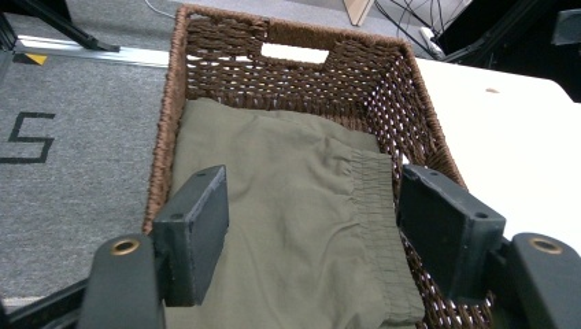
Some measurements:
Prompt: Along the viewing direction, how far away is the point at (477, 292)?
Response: I'd estimate 0.072 m.

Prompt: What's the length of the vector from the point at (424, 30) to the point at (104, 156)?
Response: It's about 1.986 m.

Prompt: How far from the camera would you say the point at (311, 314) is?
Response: Around 0.264 m.

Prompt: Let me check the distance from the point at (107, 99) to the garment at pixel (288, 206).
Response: The distance is about 1.054 m.

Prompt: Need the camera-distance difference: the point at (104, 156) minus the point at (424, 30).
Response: My estimate is -0.993 m.

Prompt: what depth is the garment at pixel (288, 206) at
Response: I'd say 0.315 m.

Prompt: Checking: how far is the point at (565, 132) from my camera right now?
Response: 0.587 m, roughly.

